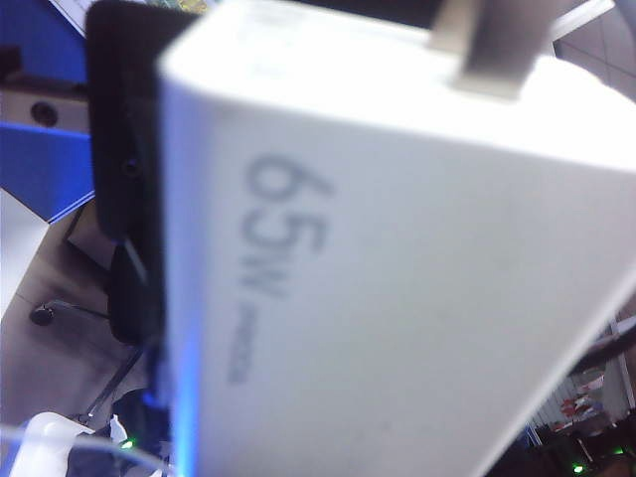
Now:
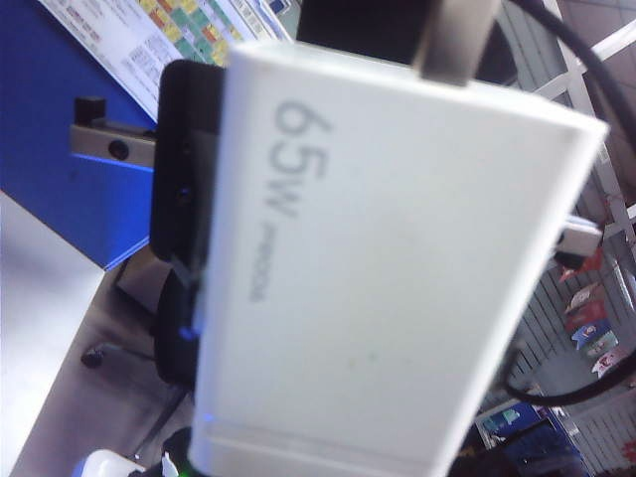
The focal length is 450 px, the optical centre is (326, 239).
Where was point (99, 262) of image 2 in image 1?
[43, 215]
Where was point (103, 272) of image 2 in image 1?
[47, 225]
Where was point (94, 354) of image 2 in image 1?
[44, 311]
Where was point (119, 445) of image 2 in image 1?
[71, 404]
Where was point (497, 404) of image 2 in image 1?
hidden
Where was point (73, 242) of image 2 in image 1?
[12, 192]
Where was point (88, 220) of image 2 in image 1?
[29, 168]
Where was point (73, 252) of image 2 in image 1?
[12, 203]
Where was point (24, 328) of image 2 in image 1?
out of view
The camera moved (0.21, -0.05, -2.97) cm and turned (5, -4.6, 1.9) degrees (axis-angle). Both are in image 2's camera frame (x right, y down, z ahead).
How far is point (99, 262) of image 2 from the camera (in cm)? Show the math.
Match in image 1: (43, 215)
Lens distortion: small
Corrected for the turn = (43, 215) rotated by (-5, 4.6, -1.9) degrees = (91, 263)
Parallax in x = 91 - 99 = -8 px, too small to triangulate
Depth ≈ 71.8 cm
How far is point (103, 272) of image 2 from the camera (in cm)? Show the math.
Match in image 1: (47, 225)
Lens distortion: small
Corrected for the turn = (47, 225) rotated by (-5, 4.6, -1.9) degrees = (95, 272)
Parallax in x = 95 - 103 = -8 px, too small to triangulate
Depth ≈ 72.4 cm
